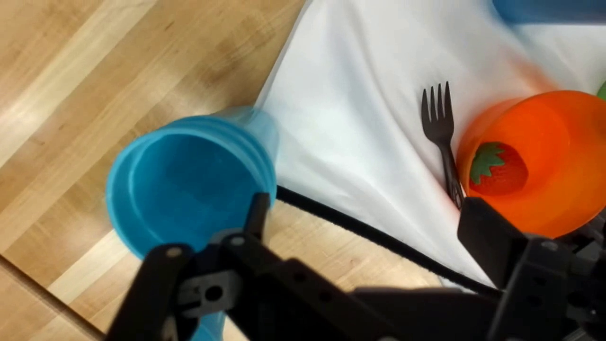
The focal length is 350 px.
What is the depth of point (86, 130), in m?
0.293
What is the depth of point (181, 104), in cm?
28.8
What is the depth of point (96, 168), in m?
0.304
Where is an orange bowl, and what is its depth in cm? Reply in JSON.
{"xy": [563, 156], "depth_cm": 30.1}
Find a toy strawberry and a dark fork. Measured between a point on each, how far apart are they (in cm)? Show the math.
Toy strawberry: pixel (501, 177), depth ≈ 27.1 cm
Dark fork: pixel (440, 126), depth ≈ 29.5 cm
Difference across the image ≈ 5.8 cm
Depth difference = 29.5 - 27.1 = 2.4 cm
Distance = √(difference across the image² + depth difference²) = √(5.8² + 2.4²) = 6.3 cm
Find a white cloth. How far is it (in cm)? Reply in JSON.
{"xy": [341, 114], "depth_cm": 29.0}
